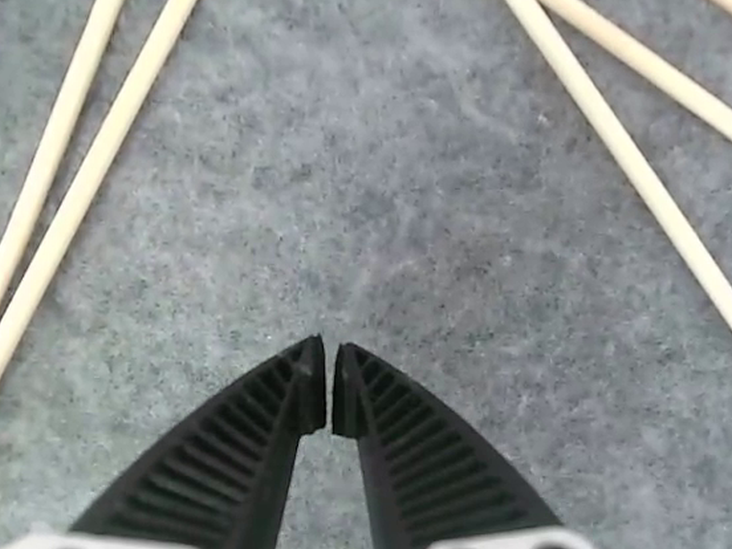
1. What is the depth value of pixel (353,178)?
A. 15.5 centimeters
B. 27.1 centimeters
A
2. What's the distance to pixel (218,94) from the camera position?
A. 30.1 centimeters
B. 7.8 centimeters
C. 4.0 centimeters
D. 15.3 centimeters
D
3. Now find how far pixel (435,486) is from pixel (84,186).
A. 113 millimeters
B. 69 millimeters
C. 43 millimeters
A
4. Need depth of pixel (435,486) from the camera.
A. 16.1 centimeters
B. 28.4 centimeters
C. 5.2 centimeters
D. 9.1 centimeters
D
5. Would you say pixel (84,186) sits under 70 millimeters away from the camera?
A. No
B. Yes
A
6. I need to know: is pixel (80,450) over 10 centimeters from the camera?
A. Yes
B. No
A
